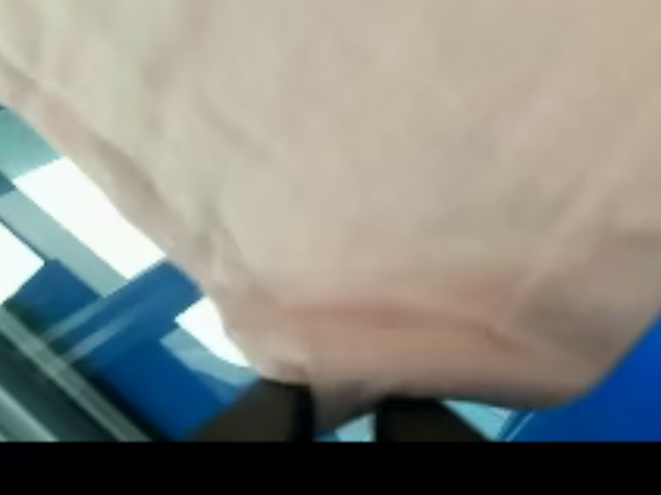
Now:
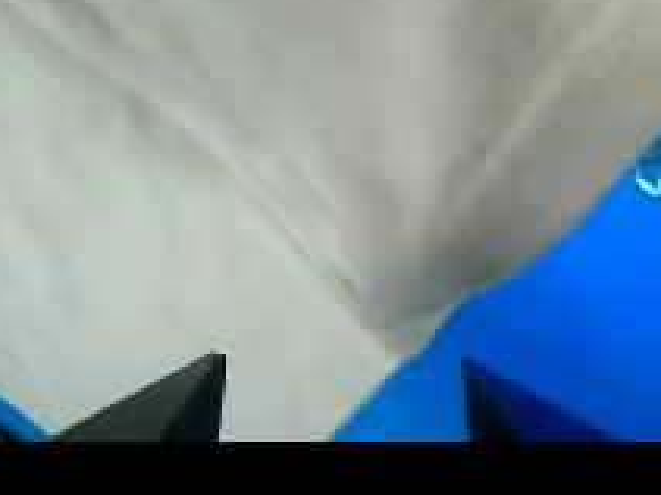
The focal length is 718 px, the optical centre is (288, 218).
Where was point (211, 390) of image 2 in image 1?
on the gripper
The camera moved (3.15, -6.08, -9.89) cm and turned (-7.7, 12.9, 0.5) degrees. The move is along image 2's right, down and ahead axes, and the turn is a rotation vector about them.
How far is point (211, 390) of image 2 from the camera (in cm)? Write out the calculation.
Same point in image 1: it moves with the camera, so can't triangulate
Depth: about 15.0 cm
